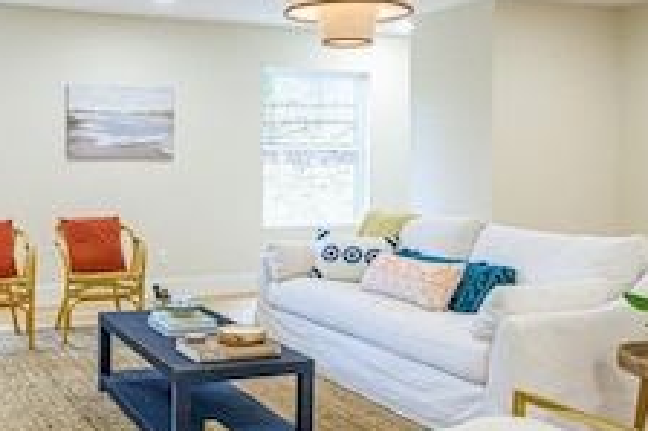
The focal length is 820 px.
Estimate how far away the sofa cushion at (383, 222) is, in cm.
525.2
